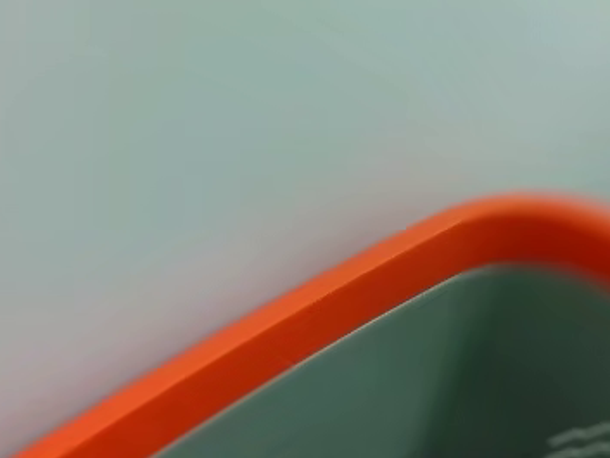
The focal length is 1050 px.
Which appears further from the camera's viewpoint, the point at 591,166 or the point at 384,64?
the point at 591,166

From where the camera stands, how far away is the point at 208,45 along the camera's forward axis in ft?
0.878

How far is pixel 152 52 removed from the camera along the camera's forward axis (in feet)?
0.847

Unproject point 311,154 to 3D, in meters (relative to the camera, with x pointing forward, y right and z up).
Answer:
(0.316, 0.002, 0.022)

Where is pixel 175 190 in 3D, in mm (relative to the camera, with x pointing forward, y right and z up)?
(286, -35, 10)

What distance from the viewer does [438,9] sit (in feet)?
1.052

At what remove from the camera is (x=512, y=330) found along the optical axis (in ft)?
1.248

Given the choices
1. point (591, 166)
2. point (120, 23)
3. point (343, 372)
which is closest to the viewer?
point (120, 23)

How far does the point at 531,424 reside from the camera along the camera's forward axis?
15.80 inches

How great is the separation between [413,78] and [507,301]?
93 millimetres

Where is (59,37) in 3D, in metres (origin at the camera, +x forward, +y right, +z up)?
(0.240, -0.056, 0.044)

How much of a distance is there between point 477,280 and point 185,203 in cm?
12.3

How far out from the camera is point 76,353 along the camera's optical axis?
0.963 feet

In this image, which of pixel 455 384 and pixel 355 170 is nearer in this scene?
pixel 355 170

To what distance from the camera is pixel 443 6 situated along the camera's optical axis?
322mm

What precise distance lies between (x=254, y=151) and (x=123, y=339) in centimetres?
6.6

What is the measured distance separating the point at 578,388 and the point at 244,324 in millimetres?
139

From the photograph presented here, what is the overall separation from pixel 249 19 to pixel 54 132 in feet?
0.193

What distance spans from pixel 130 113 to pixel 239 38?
3.5 centimetres

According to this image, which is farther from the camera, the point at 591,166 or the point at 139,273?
the point at 591,166

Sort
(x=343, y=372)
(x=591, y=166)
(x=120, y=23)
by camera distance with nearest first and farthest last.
(x=120, y=23) < (x=343, y=372) < (x=591, y=166)

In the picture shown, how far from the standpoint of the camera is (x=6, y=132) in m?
0.244

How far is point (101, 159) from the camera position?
26.5cm
